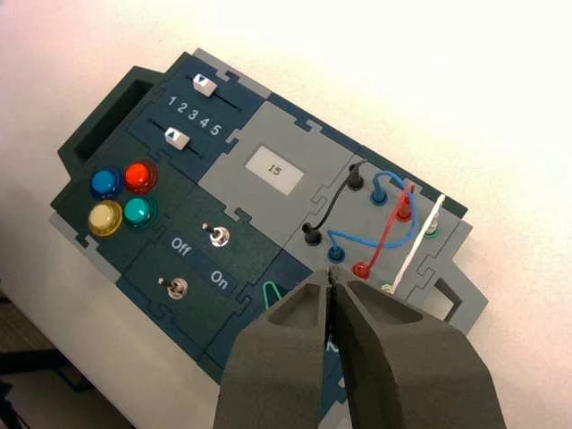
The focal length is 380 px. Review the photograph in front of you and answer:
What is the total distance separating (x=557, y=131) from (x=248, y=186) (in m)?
0.32

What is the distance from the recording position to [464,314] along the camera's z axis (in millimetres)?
264

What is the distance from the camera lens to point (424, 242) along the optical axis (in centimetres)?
28.5

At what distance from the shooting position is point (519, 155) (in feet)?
1.22

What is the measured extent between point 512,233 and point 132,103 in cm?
39.6

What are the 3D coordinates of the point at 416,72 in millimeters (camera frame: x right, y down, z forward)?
(150, -162, 424)

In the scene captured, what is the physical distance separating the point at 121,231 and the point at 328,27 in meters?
0.34

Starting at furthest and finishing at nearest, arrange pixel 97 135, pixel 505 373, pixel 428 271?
pixel 97 135 → pixel 505 373 → pixel 428 271

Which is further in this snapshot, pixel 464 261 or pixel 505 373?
pixel 464 261

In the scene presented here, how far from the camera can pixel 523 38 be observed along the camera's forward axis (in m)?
0.41

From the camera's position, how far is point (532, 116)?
381 mm

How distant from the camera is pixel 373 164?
0.31 meters

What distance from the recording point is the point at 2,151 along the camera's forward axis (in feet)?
1.73

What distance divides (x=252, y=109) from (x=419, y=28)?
0.24m

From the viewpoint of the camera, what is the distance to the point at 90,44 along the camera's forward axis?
54.6 cm

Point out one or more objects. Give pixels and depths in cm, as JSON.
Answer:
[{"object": "bottom switch", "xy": [178, 286], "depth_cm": 31.7}]

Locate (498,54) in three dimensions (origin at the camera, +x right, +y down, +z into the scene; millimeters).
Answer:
(239, -180, 410)

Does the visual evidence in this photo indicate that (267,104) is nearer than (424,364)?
No
